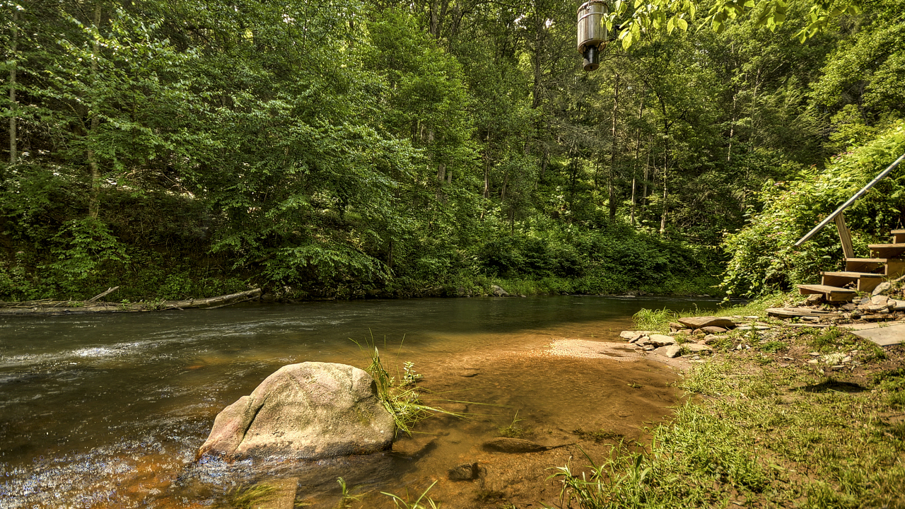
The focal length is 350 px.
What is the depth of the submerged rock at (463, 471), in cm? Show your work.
Edge pixels: (448, 473), (478, 470)
Actual span ~ 21.6 cm
Span in the image = sqrt((478 - 448)**2 + (473 - 470)**2) = 30 px
Depth = focal length * actual span / span in the image = 350 * 21.6 / 30 = 252.0 cm
